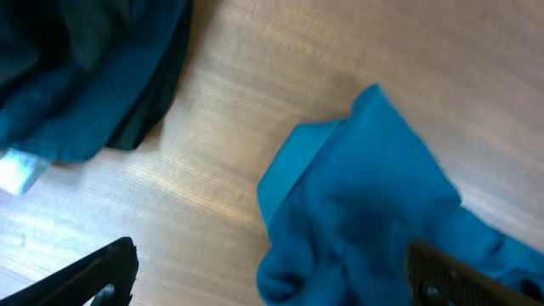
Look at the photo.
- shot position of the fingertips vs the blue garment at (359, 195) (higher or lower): lower
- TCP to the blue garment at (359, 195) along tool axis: 18 centimetres
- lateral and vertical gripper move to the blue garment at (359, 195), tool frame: 10 centimetres to the right, 10 centimetres down
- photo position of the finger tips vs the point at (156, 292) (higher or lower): higher
